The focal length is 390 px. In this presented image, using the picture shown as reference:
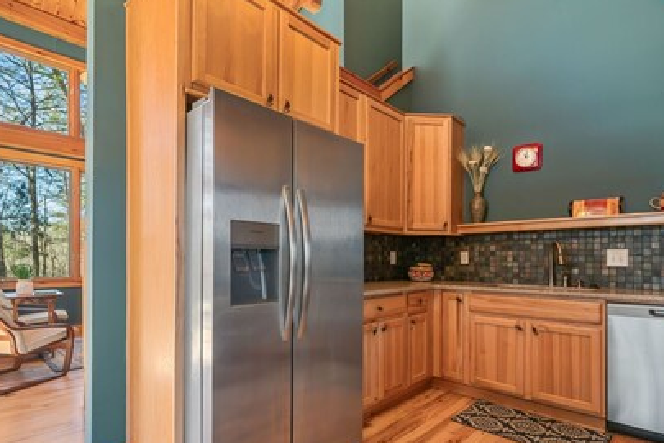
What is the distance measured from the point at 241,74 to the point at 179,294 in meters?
1.10

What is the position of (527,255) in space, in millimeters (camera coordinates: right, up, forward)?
(1669, -299, 3234)

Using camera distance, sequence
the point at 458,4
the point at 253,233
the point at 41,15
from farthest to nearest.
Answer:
the point at 41,15 > the point at 458,4 > the point at 253,233

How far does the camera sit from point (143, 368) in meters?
1.85

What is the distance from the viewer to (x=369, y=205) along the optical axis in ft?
10.3

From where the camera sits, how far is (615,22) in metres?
3.03

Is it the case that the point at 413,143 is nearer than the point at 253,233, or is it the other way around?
the point at 253,233

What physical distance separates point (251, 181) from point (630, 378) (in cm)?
247

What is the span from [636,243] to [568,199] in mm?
593

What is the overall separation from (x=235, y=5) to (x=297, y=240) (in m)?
1.16

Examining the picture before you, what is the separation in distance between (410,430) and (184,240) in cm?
185

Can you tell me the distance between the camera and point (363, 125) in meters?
3.15

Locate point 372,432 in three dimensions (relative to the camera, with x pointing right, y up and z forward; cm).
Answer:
(27, -136, 237)

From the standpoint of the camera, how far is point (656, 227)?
2.65 m

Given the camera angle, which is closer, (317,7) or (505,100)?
(505,100)

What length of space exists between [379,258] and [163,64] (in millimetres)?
2388

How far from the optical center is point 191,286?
5.30 ft

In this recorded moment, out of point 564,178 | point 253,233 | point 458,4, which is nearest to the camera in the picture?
point 253,233

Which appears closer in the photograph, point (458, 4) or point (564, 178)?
point (564, 178)

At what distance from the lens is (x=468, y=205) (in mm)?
3649

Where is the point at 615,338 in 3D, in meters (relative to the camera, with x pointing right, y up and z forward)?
(1.75, -0.73, 2.26)

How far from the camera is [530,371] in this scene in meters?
2.57

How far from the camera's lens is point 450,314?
9.98 ft
